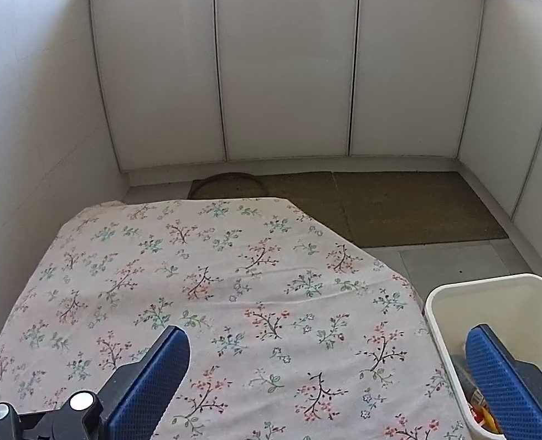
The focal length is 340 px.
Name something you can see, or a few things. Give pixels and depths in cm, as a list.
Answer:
- floral cloth [241,316]: 40.1 cm

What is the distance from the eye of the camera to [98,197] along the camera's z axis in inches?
38.83

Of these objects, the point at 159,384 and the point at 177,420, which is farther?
the point at 177,420

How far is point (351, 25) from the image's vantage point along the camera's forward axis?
0.841 m

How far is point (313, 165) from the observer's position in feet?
3.751

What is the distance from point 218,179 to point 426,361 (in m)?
0.972

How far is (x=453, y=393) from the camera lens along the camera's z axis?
0.283m

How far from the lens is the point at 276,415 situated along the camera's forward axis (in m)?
0.294

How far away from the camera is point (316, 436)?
0.272 m

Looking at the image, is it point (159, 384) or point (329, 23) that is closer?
point (159, 384)

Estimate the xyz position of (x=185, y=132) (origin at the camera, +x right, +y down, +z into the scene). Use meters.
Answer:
(-0.282, -0.280, 1.057)

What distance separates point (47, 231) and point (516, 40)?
129.1cm

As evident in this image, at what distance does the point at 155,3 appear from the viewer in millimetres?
802

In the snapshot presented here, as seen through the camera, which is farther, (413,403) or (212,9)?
(212,9)

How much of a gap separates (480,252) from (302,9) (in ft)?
2.757

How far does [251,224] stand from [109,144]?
2.568 feet

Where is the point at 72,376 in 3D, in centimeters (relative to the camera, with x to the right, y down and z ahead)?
(-25.3, 18.2, 33.5)

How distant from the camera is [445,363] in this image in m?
0.311
